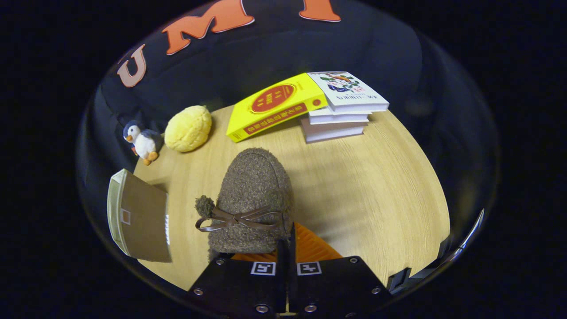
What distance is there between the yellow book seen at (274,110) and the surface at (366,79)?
Roughly 46.5 centimeters.
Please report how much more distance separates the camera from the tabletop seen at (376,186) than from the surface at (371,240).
Roughly 5.5 centimeters.
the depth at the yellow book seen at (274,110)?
Roughly 31.7 centimeters.
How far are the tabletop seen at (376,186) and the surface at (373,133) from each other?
Roughly 16.8 centimeters.
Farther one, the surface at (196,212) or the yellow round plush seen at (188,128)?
The yellow round plush seen at (188,128).
